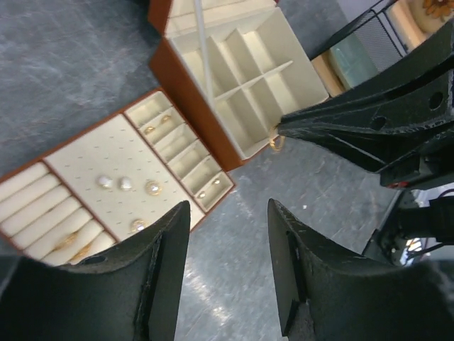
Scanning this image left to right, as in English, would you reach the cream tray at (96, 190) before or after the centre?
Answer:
before
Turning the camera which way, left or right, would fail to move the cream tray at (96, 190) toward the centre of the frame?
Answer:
right
